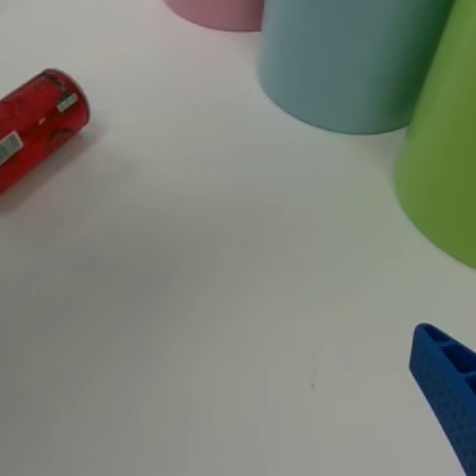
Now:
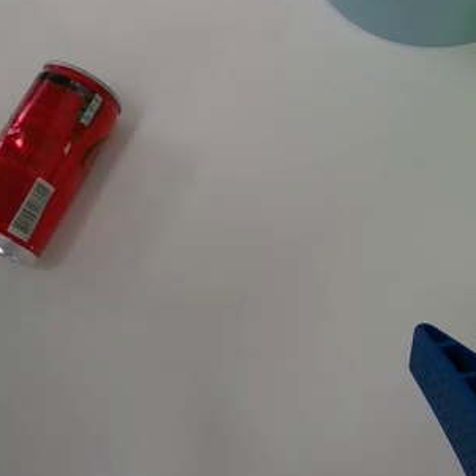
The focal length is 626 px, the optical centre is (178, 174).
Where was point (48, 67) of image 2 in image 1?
[44, 70]
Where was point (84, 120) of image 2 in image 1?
[60, 107]
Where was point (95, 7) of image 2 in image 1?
[90, 63]
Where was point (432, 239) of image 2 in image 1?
[308, 250]
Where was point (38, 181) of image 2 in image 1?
[13, 133]
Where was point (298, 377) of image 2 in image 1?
[177, 322]
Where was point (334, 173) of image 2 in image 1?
[242, 194]
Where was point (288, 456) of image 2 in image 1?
[154, 377]
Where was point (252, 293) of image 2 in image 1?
[156, 259]
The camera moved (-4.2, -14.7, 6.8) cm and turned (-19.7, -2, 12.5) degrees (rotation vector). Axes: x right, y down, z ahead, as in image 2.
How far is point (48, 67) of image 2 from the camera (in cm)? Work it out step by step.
Match in image 1: (44, 70)
Lens distortion: small
With the camera's turn undone = (44, 70) rotated by (19.7, 2, -12.5) degrees = (6, -136)
Parallax in y = -136 − 67 = -203 px
Pixels from centre = -136 − 174 = -310 px
Depth = (focal length × move down − pixels from centre × move ahead) / parallax = (626 × (-14.7) − (-310) × 6.8) / (-203) = (-9202.2 − (-2108)) / (-203) = -7094.2 / (-203) = 34.9 cm
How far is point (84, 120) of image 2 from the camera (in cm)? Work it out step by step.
Match in image 1: (60, 107)
Lens distortion: small
With the camera's turn undone = (60, 107) rotated by (19.7, 2, -12.5) degrees = (35, -97)
Parallax in y = -97 − 120 = -217 px
Pixels from centre = -97 − 174 = -271 px
Depth = (focal length × move down − pixels from centre × move ahead) / parallax = (626 × (-14.7) − (-271) × 6.8) / (-217) = (-9202.2 − (-1842.8)) / (-217) = -7359.4 / (-217) = 33.9 cm
